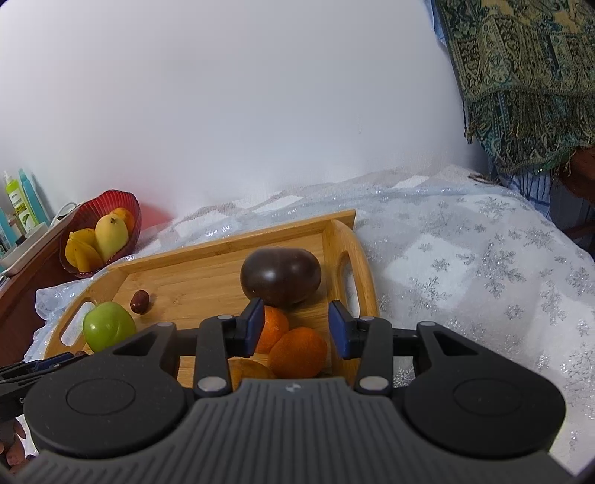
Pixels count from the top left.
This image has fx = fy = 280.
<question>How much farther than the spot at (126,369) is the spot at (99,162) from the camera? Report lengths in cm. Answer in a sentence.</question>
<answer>Behind the spot at (126,369), at a greater camera distance, sits the spot at (99,162), by 49.0cm.</answer>
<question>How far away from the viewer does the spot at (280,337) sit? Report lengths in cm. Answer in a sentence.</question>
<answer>Looking through the camera, the spot at (280,337) is about 18.4cm away.</answer>
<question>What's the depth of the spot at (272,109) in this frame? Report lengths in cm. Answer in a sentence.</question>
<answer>In camera coordinates, the spot at (272,109) has a depth of 49.7cm.</answer>
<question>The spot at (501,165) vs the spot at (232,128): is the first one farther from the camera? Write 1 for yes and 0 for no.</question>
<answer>0</answer>
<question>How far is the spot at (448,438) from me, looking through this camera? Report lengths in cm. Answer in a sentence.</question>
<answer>Relative to the camera, the spot at (448,438) sits at a depth of 3.6cm.</answer>
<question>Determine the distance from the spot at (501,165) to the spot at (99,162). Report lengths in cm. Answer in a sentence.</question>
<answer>Going straight from the spot at (501,165) to the spot at (99,162) covers 84.8cm.</answer>
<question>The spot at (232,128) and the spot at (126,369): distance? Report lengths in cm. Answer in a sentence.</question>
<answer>A straight line from the spot at (232,128) to the spot at (126,369) would be 53.4cm long.</answer>
